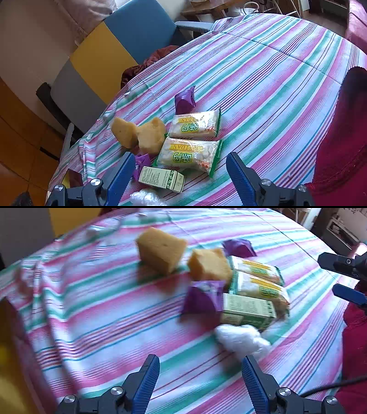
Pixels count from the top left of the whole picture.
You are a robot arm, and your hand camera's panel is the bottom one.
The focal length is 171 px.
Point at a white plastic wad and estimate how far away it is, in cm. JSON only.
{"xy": [243, 339], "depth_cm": 17.9}
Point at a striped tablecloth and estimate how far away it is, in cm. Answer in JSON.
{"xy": [90, 312], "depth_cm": 20.2}
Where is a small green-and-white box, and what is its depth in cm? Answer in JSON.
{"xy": [247, 310], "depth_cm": 20.9}
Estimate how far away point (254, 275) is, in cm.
27.8
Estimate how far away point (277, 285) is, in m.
0.26
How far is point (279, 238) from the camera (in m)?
0.45
